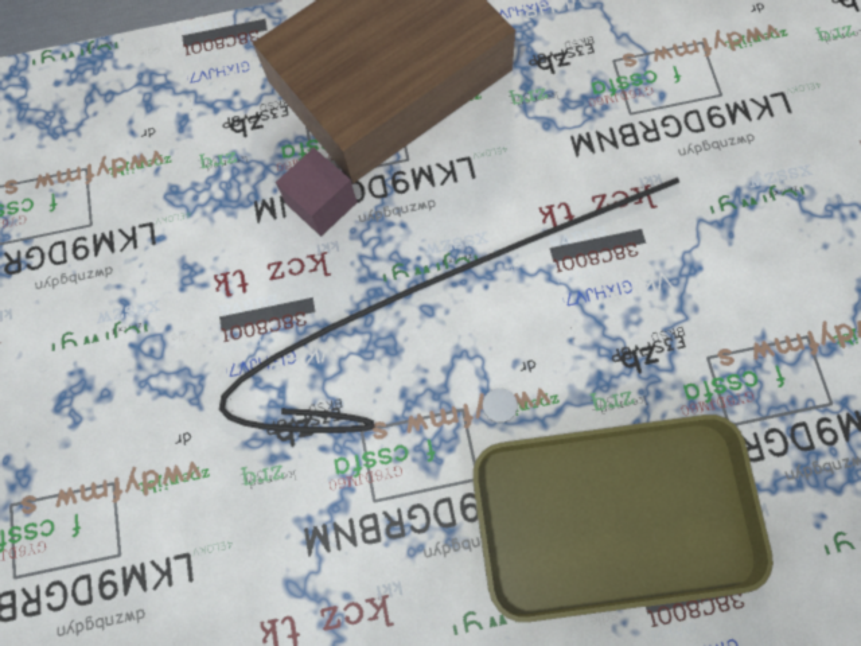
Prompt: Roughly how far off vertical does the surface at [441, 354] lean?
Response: ~90°.

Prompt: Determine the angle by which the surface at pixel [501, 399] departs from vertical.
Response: ~90°.

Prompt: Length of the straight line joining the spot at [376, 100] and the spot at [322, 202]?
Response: ~0.066 m.

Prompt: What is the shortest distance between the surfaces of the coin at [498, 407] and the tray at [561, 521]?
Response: ~0.014 m.

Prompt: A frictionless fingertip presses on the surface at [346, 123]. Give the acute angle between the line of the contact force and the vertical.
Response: ~0°.

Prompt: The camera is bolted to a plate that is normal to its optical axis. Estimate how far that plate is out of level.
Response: ~17°.

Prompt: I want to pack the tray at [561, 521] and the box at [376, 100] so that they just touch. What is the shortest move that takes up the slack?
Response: ~0.179 m.

